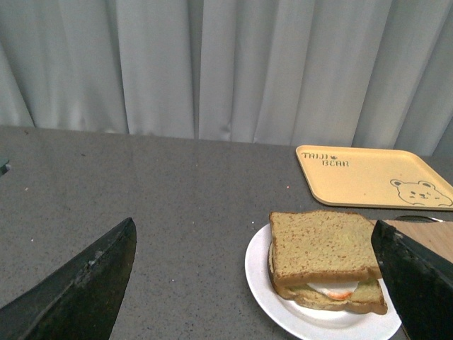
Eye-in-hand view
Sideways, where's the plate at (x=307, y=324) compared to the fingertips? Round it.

About 0.08m to the right, I think.

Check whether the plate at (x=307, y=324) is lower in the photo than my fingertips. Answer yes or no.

Yes.

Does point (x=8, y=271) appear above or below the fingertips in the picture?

Point (x=8, y=271) appears below the fingertips in the picture.

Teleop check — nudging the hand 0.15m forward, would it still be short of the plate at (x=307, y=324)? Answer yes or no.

no

